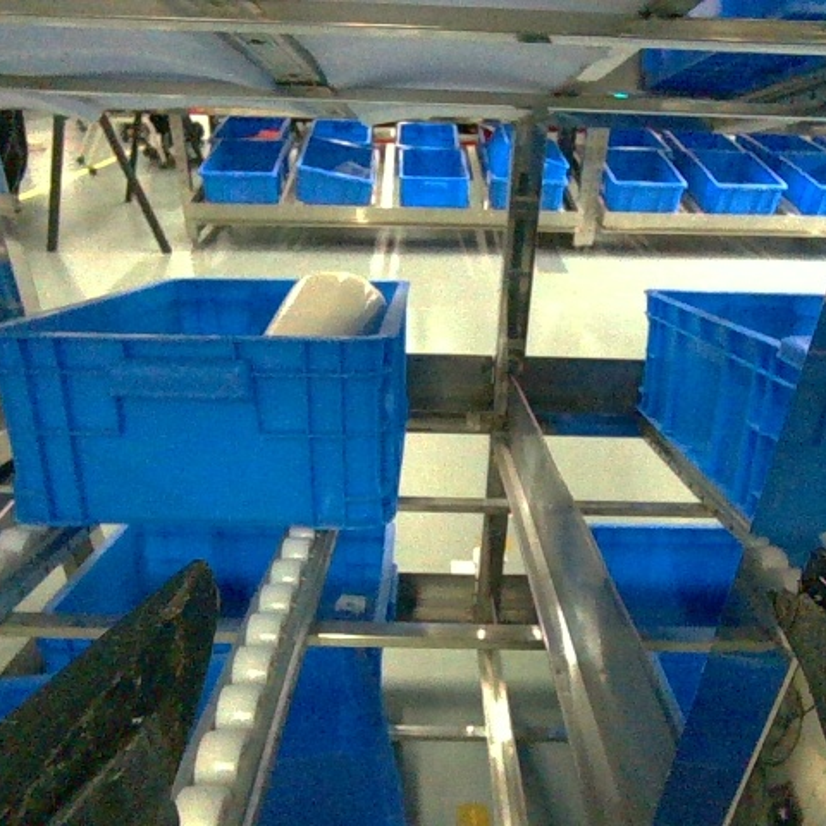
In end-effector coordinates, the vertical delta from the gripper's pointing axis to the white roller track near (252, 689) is 264mm down.
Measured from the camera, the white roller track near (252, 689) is 404mm away.
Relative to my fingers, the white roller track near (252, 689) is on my left.
